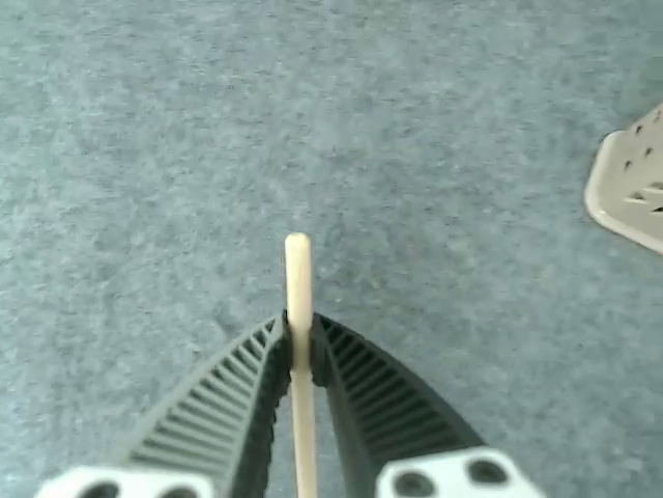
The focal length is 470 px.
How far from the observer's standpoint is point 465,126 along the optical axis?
311 mm

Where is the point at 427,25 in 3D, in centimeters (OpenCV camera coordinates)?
(6.9, -15.8, 33.0)

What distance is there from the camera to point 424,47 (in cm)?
32.4

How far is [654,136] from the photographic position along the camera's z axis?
265mm

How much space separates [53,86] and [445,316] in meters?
0.274

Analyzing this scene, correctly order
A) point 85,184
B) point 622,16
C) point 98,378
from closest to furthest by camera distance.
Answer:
point 98,378
point 85,184
point 622,16

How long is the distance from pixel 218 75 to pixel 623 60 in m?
0.290

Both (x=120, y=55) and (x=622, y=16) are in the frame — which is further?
(x=622, y=16)

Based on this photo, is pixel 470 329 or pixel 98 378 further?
pixel 470 329

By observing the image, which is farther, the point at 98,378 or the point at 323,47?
the point at 323,47

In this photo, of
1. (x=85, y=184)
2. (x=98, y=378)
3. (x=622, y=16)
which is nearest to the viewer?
(x=98, y=378)

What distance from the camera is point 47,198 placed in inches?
10.45

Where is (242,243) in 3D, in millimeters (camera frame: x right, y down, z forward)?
(-50, -4, 271)

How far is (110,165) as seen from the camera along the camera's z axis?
0.275 meters

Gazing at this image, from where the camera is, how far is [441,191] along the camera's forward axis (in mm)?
296

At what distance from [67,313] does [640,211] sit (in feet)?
1.082

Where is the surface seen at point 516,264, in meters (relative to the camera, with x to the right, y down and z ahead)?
(0.115, 0.008, 0.289)

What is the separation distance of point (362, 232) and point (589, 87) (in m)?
0.200

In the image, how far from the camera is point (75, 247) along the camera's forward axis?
25.9 cm

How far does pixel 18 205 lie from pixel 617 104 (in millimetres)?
391

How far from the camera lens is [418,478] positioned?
0.074m

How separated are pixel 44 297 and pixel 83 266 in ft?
0.082

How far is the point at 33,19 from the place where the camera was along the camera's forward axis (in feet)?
0.973
